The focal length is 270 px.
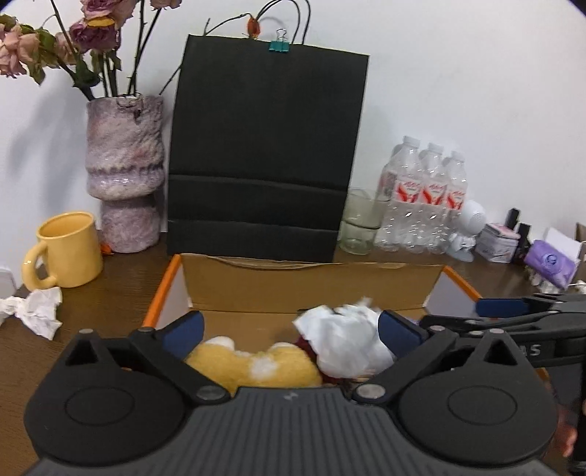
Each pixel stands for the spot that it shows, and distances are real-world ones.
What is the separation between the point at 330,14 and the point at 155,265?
0.512 metres

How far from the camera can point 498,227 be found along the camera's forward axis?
0.559 m

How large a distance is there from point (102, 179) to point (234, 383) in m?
0.326

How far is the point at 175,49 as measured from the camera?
344 mm

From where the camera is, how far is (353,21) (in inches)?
14.13

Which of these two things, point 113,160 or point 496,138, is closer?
point 113,160

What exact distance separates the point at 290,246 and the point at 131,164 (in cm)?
26.0

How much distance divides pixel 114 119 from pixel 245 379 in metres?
0.345

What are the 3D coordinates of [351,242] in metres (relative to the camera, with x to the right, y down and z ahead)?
(0.107, -0.003, 0.490)

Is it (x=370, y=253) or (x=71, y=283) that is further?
(x=370, y=253)

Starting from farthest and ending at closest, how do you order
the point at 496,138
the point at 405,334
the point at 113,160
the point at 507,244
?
the point at 507,244
the point at 496,138
the point at 113,160
the point at 405,334

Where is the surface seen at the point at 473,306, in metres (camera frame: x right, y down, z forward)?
(0.211, 0.072, 0.262)

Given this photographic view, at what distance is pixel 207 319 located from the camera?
0.931ft

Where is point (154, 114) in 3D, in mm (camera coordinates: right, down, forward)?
(-194, -183, 318)

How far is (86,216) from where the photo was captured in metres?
0.316

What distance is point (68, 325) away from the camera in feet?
0.727

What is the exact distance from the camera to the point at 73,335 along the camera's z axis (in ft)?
0.699

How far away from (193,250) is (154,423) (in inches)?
14.17

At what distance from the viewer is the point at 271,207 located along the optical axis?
37.9cm

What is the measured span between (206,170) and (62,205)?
1.240 feet

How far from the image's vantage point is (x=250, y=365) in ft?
0.573

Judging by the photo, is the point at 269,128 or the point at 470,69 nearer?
the point at 269,128

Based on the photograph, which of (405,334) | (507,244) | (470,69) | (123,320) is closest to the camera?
(405,334)
